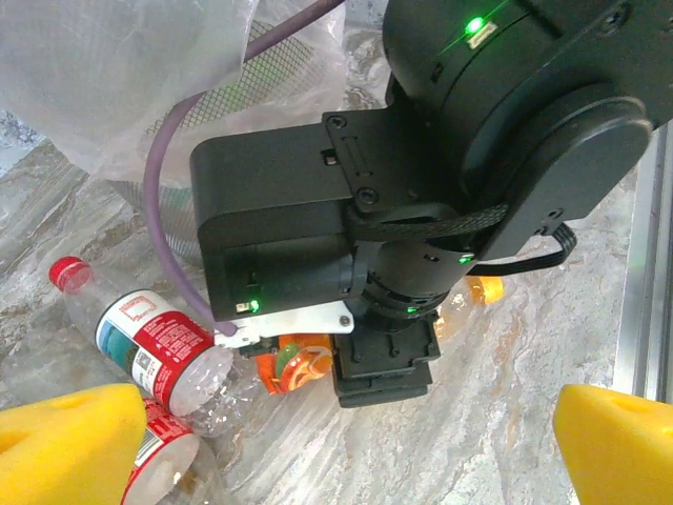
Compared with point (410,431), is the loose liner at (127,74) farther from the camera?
no
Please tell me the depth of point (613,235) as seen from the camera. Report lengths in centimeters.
Approximately 39.3 cm.
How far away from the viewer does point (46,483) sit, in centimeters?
It's about 6.6 cm away.
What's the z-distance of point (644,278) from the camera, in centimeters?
Approximately 37.1 cm.
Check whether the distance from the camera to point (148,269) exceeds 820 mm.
no
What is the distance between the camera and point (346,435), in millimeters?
Around 319 mm.
